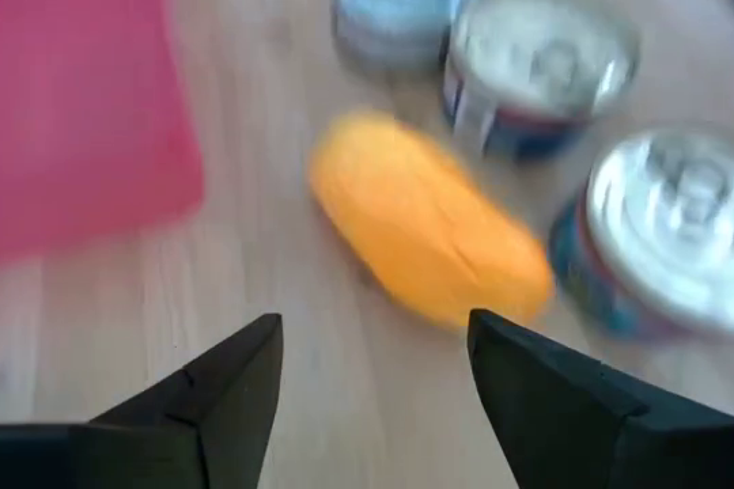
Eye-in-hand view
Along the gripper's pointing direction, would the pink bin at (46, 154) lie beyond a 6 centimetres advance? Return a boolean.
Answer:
True
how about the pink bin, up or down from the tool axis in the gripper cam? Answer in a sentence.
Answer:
The gripper should go up.
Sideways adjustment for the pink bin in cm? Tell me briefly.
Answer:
Just about 16.1 centimetres left.
